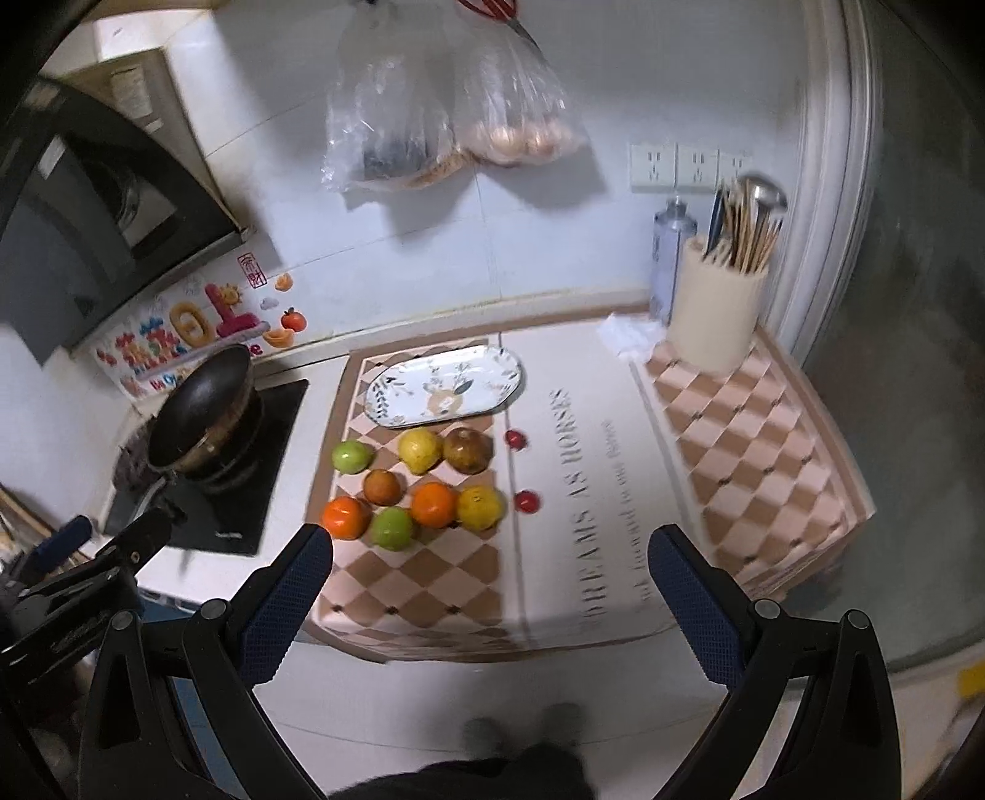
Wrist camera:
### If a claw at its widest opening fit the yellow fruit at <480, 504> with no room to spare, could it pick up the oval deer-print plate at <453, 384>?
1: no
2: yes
1

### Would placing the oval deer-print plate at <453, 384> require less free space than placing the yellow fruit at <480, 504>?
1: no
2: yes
1

